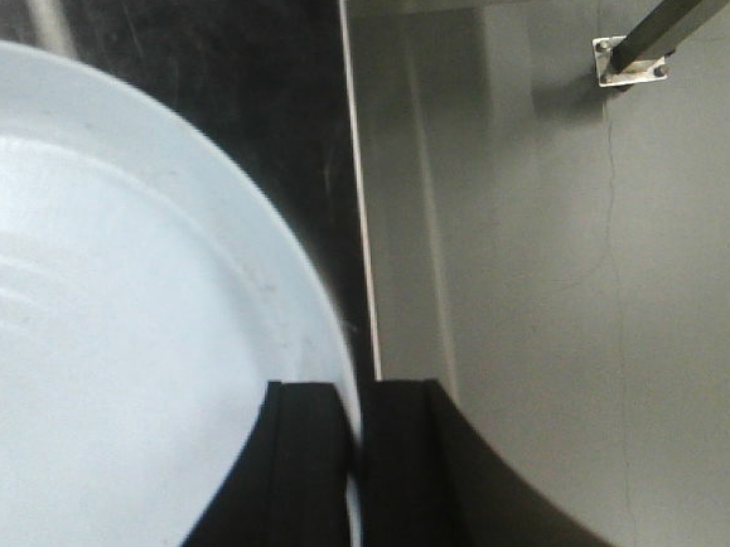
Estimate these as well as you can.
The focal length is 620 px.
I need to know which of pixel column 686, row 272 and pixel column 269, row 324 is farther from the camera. Pixel column 686, row 272.
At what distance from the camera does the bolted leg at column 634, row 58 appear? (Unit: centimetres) ~86.0 cm.
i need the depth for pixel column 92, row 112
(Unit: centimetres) ~14.3 cm.
